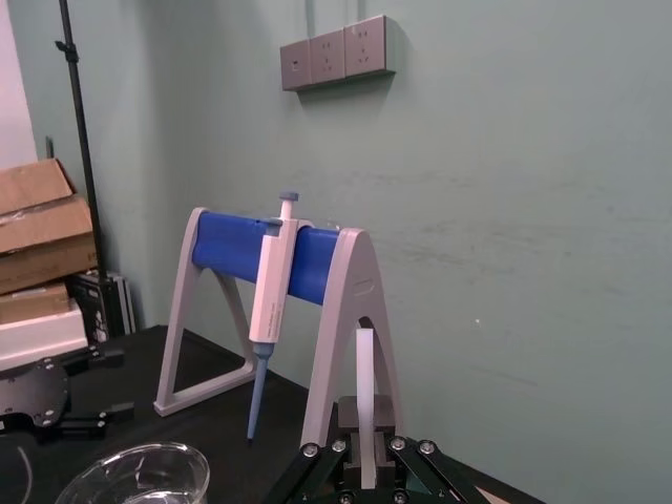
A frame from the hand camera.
[INFO] the point at (230, 66)/the point at (432, 158) farther from lens: The point at (230, 66).
[INFO] camera range to the point at (221, 176): 112.4 centimeters.
[INFO] the point at (45, 140) depth beyond the point at (568, 84): 149.6 centimeters.
[INFO] the point at (77, 312) camera distance: 156.6 centimeters.
[INFO] the point at (45, 140)–the point at (221, 176) distance: 153.3 centimeters.
[INFO] the point at (375, 287) depth estimate: 38.3 centimeters.
[INFO] measured distance the point at (77, 312) to the point at (230, 66): 114.1 centimeters.
